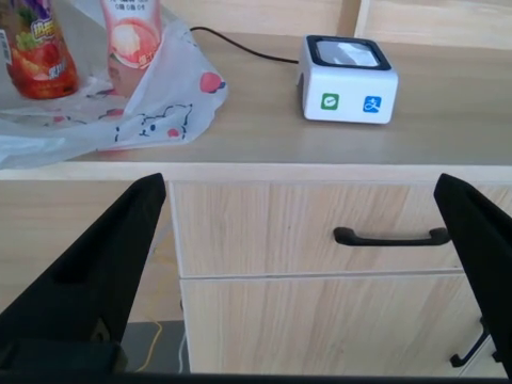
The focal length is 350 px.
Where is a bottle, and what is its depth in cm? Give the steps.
Location: (131, 16)
Edges: (109, 49), (160, 43)
Size in the image = sqrt((160 - 109)^2 + (49 - 43)^2) = 51 px
True size: about 5.2 cm
Depth = focal length * true size / size in the image = 350 * 5.2 / 51 = 35.7 cm
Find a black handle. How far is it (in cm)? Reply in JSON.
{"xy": [347, 238], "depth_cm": 36.4}
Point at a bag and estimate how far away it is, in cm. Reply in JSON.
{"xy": [3, 131], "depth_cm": 22.1}
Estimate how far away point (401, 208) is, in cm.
36.3
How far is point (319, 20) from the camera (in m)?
0.706
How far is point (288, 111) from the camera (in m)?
0.408
